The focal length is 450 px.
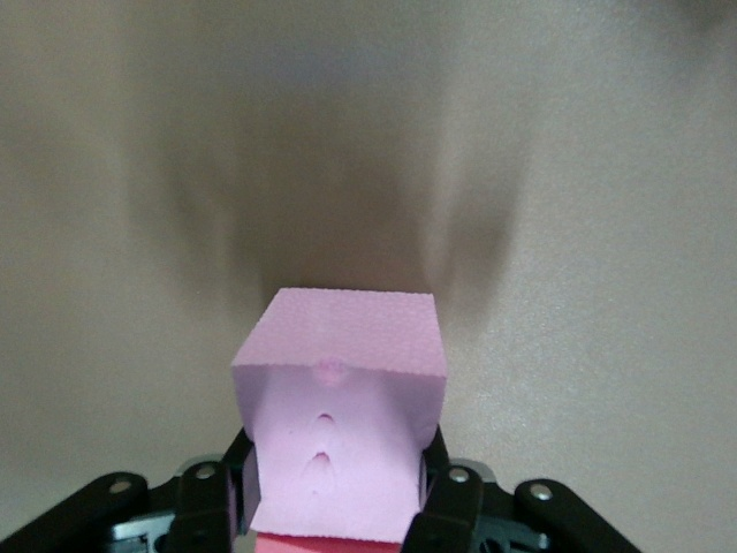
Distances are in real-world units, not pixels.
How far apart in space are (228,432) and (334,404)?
108 mm

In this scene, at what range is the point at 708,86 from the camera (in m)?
0.139

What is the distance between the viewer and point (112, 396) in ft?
0.691

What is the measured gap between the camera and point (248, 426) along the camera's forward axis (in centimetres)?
12.7

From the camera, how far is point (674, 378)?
16.9cm

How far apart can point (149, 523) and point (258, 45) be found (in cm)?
14.8

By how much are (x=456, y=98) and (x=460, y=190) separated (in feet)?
0.101

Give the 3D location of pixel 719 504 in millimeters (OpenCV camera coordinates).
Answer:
(142, 91, 182)

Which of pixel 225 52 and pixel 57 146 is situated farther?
pixel 57 146

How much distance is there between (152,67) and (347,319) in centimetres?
11.7

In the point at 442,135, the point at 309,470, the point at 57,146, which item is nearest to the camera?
the point at 309,470

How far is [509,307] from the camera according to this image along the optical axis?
0.556 ft

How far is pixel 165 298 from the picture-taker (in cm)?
19.0

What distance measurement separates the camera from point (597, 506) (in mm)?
191

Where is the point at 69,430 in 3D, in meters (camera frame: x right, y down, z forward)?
(-0.151, 0.074, 0.221)

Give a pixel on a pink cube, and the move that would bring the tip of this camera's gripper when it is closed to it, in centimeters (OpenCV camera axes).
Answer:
(342, 403), offset (0.2, -2.9, -4.2)

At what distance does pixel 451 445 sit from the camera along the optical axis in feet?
0.630

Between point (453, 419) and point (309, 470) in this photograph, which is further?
point (453, 419)
